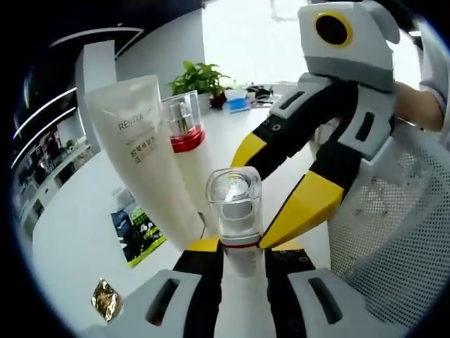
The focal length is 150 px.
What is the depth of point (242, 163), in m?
0.095
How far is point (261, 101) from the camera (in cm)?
100.2
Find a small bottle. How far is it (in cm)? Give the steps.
Pixel: (233, 188)
Opposite edges: (218, 222), (262, 221)
Size in pixels = √((262 − 218)² + (222 − 221)²) = 44 px
Real size ≈ 2.5 cm
Distance from the camera = focal length × real size ÷ size in pixels = 150 × 2.5 ÷ 44 = 8.5 cm
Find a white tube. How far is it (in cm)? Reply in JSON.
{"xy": [131, 129], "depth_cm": 6.7}
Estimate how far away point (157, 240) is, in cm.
17.5
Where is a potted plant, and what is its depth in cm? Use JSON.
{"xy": [200, 77], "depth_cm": 77.2}
